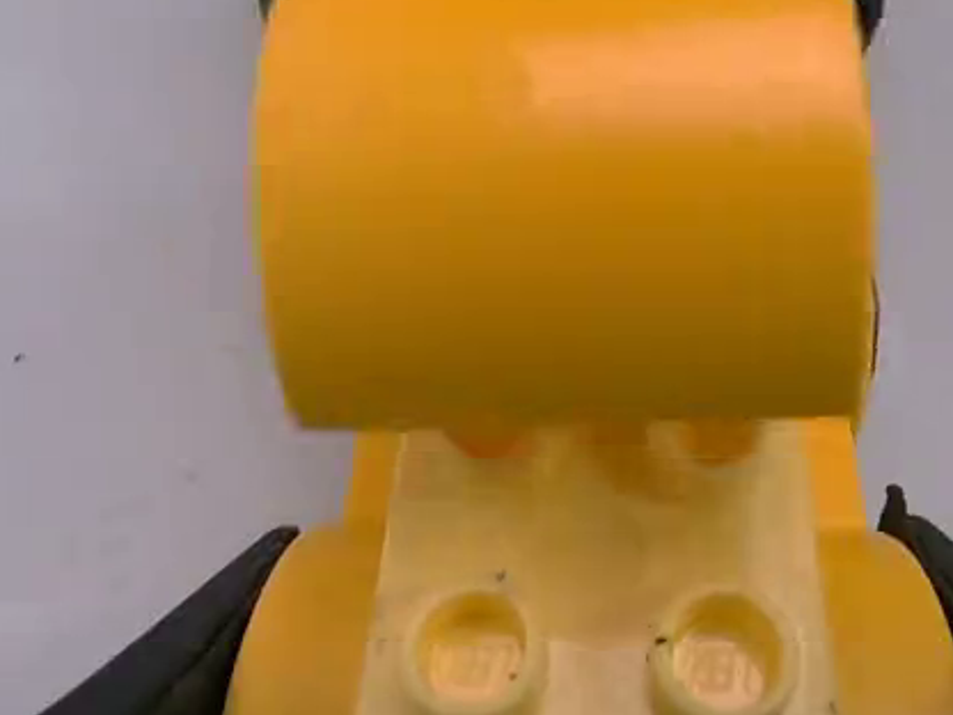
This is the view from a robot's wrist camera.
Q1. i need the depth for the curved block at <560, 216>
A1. 4.8 centimeters

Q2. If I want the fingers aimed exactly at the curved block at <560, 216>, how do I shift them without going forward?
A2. 0.2 centimeters to the left / 5.3 centimeters up

